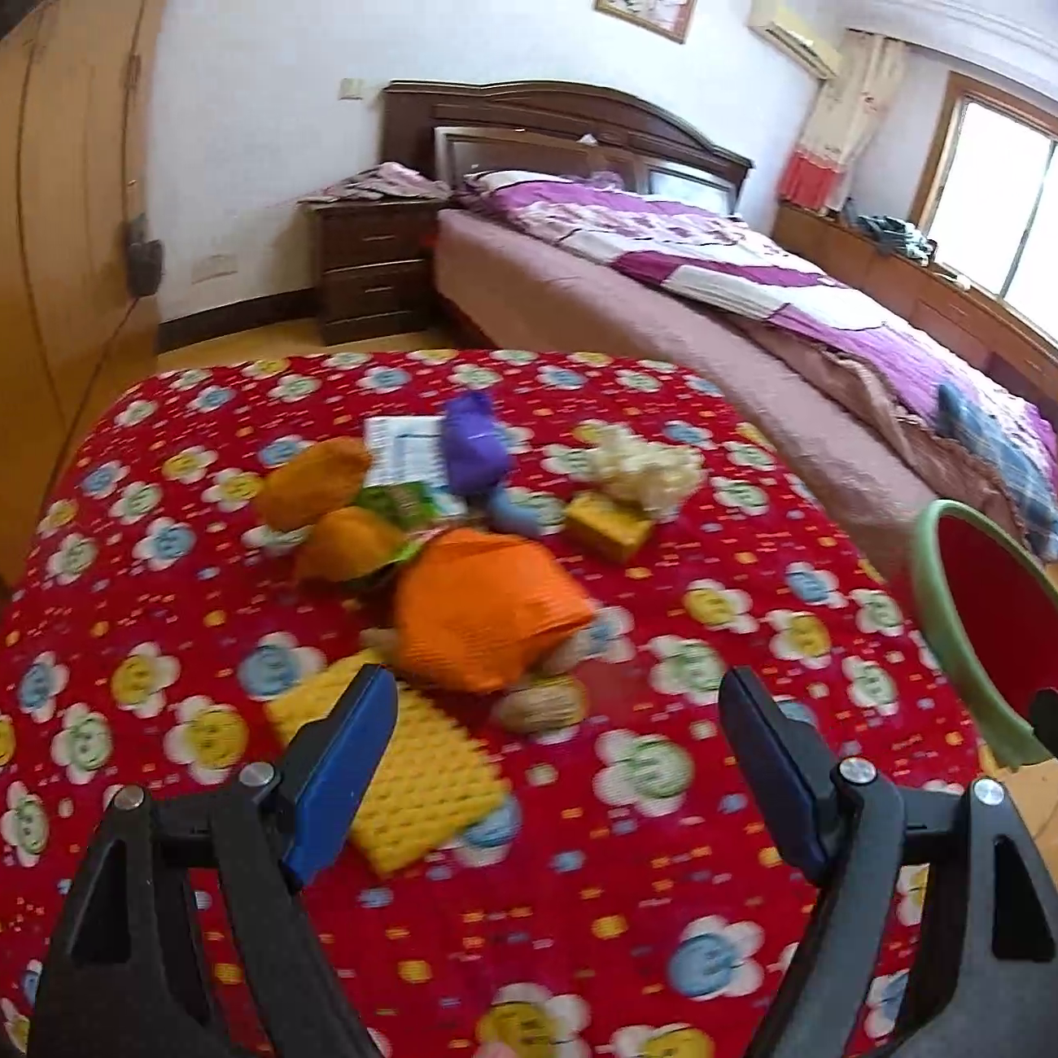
**Question:** Find the true width of the small yellow box at (611, 526). Answer in a sentence.
**Answer:** For the small yellow box at (611, 526), the width is 0.030 m.

**Question:** Measure longest side of the small yellow box at (611, 526). Answer in a sentence.
**Answer:** The maximum extent of the small yellow box at (611, 526) is roughly 0.045 m.

**Question:** For my depth test, please say which of the orange wrap at (485, 604) and the small yellow box at (611, 526) is the farther object. Answer in a sentence.
**Answer:** Between the orange wrap at (485, 604) and the small yellow box at (611, 526), the greater distance from the camera belongs to the small yellow box.

